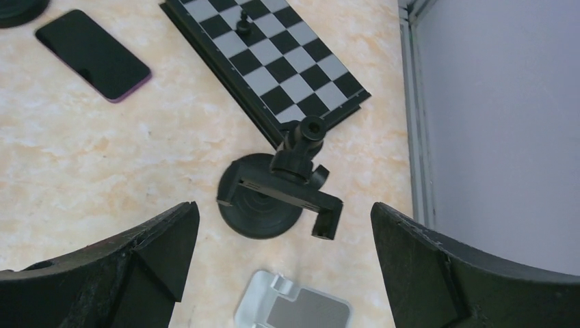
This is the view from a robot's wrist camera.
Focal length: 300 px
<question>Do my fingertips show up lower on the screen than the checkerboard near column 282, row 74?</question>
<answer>yes</answer>
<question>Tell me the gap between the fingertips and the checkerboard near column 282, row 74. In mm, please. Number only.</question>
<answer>306</answer>
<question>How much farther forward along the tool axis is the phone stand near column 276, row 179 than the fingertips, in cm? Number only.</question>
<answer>2.7</answer>
